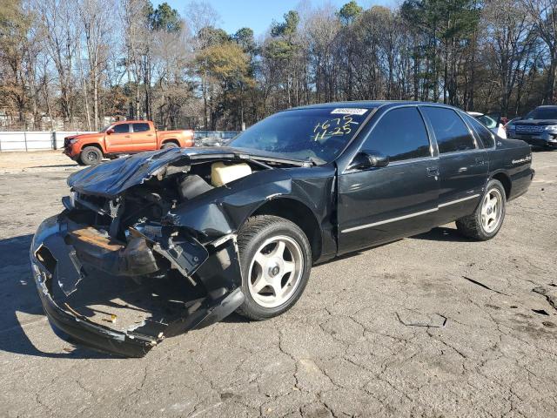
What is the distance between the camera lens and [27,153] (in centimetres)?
2942

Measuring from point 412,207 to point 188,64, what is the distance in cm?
5716

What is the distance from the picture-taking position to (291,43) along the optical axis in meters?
62.8

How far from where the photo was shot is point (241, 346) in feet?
9.36

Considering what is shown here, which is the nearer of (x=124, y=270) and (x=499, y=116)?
(x=124, y=270)

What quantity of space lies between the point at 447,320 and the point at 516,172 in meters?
3.27

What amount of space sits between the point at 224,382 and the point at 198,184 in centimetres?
132

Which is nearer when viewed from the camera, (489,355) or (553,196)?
(489,355)

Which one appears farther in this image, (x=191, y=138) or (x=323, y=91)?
(x=323, y=91)

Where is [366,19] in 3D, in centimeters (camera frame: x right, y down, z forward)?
(1163, -2491, 5881)

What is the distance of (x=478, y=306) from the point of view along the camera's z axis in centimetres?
347

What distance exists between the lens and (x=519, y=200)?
7879 millimetres

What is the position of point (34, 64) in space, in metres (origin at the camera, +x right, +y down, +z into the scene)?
(-25.79, -15.22, 47.22)

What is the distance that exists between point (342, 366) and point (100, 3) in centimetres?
5208

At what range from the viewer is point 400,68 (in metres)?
60.2

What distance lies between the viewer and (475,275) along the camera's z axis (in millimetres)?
4145

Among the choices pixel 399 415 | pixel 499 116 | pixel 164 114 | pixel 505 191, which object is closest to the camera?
pixel 399 415

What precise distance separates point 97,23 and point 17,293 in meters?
50.7

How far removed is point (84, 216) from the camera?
3.63 metres

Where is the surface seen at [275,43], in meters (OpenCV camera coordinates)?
(-0.42, -22.48, 60.91)

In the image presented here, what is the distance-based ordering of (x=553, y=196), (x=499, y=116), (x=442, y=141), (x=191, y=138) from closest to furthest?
(x=442, y=141) → (x=553, y=196) → (x=499, y=116) → (x=191, y=138)

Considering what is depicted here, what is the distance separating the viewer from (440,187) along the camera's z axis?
443 cm

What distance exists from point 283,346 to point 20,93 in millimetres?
50933
